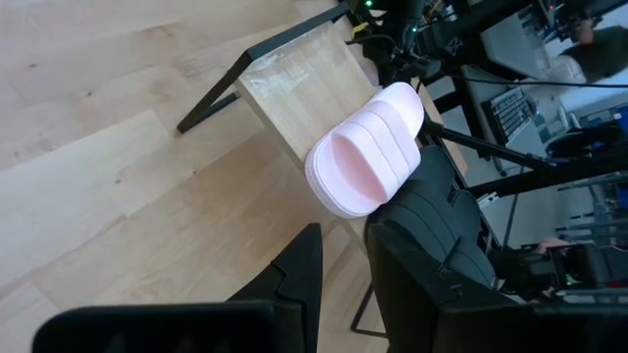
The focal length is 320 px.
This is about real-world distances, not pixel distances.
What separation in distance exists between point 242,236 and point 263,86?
204mm

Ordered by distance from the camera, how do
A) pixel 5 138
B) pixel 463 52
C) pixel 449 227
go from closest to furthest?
pixel 5 138 < pixel 449 227 < pixel 463 52

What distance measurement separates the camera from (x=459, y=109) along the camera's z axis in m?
1.092

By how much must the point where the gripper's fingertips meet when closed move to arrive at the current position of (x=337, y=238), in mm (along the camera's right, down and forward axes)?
(25, 81, 424)

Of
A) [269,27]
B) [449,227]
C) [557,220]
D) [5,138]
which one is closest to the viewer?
[5,138]

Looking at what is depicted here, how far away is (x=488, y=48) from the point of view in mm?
964

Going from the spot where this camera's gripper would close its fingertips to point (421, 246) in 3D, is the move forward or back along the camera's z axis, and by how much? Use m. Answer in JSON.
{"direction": "forward", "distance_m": 0.231}

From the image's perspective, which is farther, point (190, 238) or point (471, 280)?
point (190, 238)

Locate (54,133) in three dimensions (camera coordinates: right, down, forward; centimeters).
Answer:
(-26.4, -4.6, 31.5)

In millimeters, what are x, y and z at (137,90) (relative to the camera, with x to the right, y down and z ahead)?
(-216, -107, 381)

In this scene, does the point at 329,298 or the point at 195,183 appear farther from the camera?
the point at 329,298

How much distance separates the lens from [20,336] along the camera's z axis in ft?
0.870

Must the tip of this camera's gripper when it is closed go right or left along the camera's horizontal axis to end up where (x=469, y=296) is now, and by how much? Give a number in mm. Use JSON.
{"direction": "right", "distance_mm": 19}

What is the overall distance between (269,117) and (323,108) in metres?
0.083

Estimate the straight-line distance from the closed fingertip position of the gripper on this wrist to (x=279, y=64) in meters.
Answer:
0.277

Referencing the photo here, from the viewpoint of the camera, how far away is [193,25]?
0.457m

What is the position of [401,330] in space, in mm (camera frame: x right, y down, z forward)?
(21, 37, 77)

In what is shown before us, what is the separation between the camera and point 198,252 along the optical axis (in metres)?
0.379

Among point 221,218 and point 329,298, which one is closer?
point 221,218

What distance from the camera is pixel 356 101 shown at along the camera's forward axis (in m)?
0.419

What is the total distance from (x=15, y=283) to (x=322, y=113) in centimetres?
32.9

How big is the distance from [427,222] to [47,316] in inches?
14.86

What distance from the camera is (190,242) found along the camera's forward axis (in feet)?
1.234

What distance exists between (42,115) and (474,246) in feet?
1.656

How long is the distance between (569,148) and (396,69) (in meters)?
3.014

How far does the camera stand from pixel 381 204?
35.2 centimetres

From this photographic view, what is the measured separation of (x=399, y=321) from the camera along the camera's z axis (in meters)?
0.078
